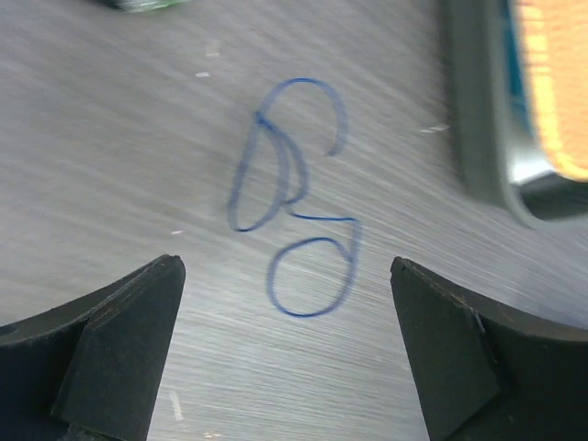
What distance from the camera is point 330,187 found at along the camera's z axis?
272mm

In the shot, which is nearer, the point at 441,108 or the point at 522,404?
the point at 522,404

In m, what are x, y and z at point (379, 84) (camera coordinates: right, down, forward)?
(0.065, -0.106, 0.274)

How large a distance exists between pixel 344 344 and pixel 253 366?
0.078 m

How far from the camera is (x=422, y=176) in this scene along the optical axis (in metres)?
0.301

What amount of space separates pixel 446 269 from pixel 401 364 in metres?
0.095

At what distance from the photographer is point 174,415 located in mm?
253

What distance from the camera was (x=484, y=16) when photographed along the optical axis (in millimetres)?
232

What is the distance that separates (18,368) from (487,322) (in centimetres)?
9.3

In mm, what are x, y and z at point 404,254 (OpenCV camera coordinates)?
(94, 27, 307)

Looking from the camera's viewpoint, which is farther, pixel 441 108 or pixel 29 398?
pixel 441 108

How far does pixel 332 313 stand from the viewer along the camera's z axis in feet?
0.948

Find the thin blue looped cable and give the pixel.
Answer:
(322, 219)

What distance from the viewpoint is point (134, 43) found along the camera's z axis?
21.0 centimetres

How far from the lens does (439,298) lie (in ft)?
0.339

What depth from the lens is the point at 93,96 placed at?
20.7 cm

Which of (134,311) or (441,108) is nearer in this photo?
(134,311)

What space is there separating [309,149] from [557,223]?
0.202 metres
